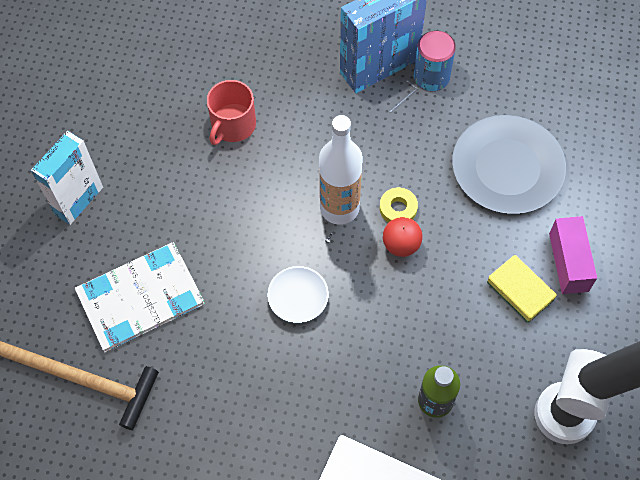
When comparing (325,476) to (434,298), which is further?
(434,298)

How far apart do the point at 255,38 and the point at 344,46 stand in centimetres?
23.5

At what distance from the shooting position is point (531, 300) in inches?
71.68

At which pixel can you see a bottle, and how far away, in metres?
[438, 391], 1.657 metres

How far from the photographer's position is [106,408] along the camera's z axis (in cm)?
176.8

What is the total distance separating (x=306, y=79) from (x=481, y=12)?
404 millimetres

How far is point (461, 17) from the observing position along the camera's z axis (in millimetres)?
2123

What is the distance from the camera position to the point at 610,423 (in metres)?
1.749

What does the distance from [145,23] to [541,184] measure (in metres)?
0.885

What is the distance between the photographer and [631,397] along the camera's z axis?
1.769 m

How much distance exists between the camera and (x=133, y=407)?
1741 millimetres

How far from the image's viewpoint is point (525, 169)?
1.961 m

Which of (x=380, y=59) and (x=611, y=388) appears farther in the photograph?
(x=380, y=59)

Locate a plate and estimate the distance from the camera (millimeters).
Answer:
(509, 164), 1966 millimeters

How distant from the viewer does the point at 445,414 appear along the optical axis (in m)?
1.751

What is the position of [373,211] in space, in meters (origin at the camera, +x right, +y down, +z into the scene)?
(0.102, -0.054, 1.929)

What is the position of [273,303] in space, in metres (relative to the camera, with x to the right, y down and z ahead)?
(-0.085, 0.115, 1.835)

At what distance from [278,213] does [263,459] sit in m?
0.472
